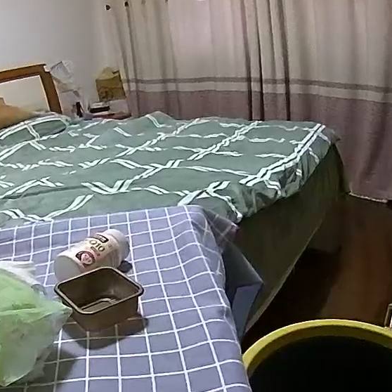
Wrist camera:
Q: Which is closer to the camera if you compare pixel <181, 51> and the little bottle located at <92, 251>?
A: little bottle located at <92, 251>
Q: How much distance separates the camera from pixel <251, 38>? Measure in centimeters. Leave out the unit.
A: 300.6
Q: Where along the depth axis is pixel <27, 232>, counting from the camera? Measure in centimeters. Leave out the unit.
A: 56.4
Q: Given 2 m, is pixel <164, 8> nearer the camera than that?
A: no
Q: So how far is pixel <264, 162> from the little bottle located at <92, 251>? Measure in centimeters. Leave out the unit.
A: 115.5
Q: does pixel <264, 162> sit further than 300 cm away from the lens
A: no
